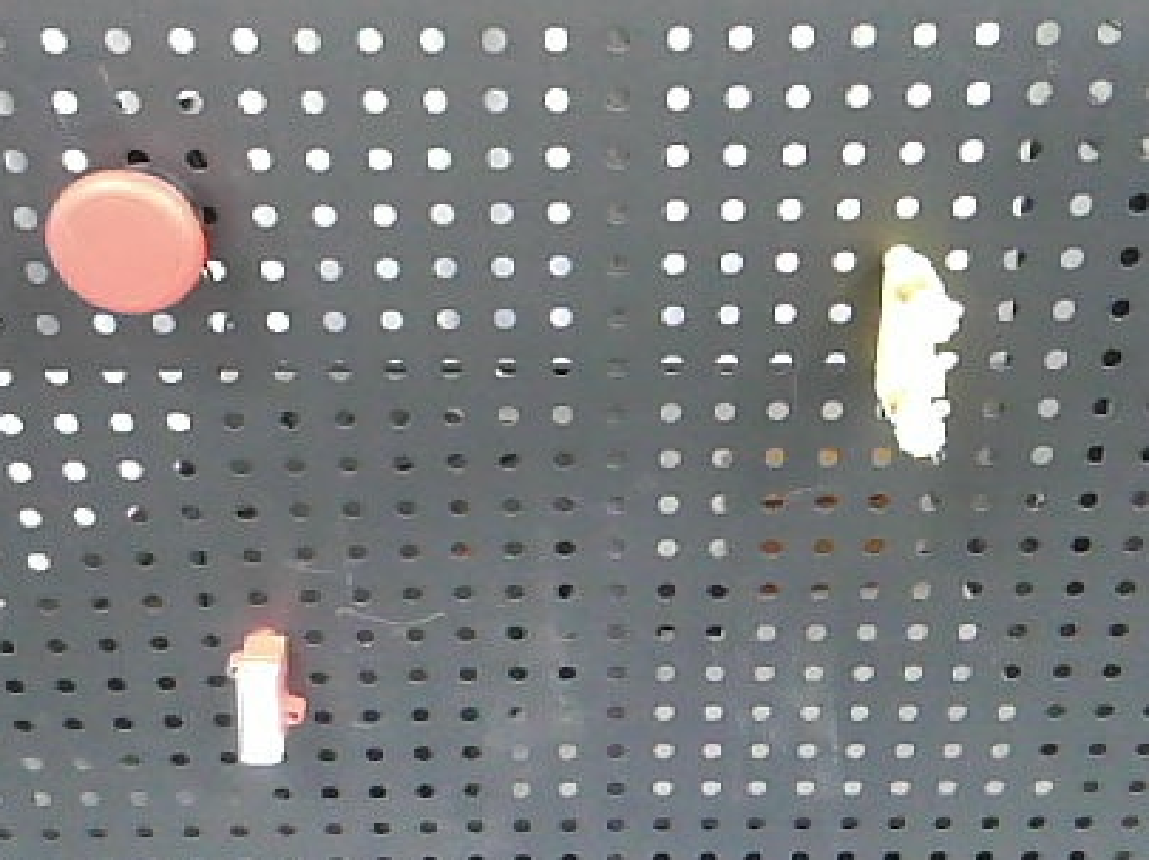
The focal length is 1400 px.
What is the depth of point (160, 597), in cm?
43.0
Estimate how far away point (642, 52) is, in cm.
36.0
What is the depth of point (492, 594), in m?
0.434
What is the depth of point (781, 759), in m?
0.463
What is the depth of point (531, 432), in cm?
41.1
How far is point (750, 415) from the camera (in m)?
0.409
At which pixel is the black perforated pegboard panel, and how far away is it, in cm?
(557, 100), 36.5 cm
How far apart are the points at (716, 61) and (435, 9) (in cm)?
7.3
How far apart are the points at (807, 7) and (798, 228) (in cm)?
6.0
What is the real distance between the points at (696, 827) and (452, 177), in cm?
24.2
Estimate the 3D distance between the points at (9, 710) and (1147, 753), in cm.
37.5
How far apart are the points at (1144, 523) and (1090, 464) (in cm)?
2.8
